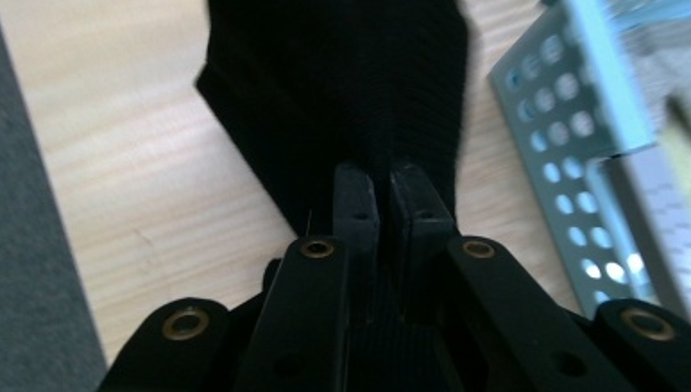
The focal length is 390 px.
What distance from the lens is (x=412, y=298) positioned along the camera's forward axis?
0.087 meters

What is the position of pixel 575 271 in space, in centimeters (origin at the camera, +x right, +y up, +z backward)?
(10.8, -3.5, -18.0)

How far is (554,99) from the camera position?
0.492 ft

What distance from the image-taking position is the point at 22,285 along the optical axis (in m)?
0.781

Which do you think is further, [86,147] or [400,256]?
[86,147]

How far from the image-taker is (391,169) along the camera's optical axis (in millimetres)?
113

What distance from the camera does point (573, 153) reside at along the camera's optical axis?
0.150m

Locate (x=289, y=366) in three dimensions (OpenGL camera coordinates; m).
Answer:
(-0.008, -0.023, -0.053)

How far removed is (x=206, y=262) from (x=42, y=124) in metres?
0.102

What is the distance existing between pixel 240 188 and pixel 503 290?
144 millimetres

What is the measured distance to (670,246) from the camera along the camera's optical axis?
109 millimetres

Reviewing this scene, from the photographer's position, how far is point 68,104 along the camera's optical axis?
7.26 inches

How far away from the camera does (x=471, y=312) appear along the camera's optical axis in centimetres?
6.5

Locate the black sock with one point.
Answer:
[346, 76]

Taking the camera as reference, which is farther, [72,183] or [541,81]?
[72,183]

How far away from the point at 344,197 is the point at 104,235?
0.464 feet

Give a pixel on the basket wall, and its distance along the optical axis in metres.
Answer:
(588, 165), 0.143 metres

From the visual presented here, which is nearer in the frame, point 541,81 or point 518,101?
point 541,81

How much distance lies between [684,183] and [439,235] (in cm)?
18.8
